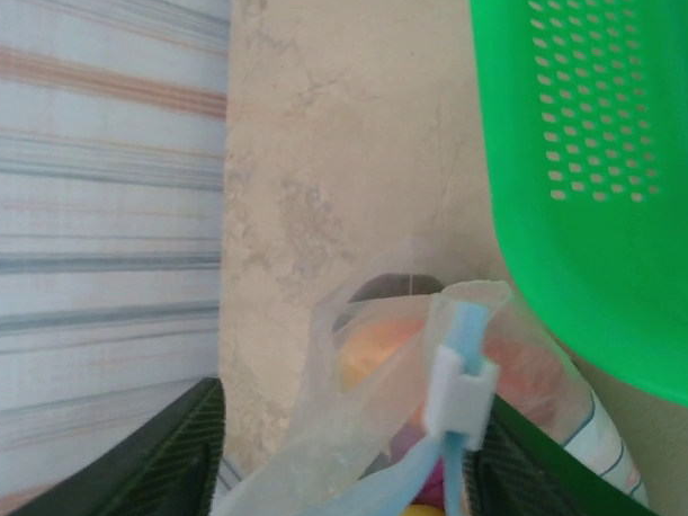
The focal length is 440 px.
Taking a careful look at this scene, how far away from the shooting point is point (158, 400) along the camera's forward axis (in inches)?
25.06

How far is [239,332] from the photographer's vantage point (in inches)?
22.12

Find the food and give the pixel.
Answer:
[371, 353]

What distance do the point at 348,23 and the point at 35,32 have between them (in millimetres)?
377

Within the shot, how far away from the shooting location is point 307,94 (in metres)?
0.433

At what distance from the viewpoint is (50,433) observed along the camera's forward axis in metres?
0.558

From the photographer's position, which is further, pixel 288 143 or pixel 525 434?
pixel 288 143

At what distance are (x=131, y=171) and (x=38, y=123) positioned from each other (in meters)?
0.111

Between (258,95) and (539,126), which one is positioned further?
(258,95)

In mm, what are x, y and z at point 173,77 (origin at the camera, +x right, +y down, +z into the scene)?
(-231, -245, 594)

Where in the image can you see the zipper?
(470, 325)

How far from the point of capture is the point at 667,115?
19.2cm

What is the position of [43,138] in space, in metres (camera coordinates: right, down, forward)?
(-0.355, -0.141, 0.514)

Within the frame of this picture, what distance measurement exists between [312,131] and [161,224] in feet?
0.976

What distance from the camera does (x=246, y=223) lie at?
21.35 inches

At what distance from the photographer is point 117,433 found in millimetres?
608

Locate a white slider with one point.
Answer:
[462, 392]

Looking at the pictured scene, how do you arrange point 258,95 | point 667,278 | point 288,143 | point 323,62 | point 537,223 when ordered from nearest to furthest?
point 537,223, point 667,278, point 323,62, point 288,143, point 258,95

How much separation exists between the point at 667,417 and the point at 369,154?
25.7 cm

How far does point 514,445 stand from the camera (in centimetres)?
7.3

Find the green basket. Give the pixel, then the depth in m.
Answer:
(590, 154), 0.180 m
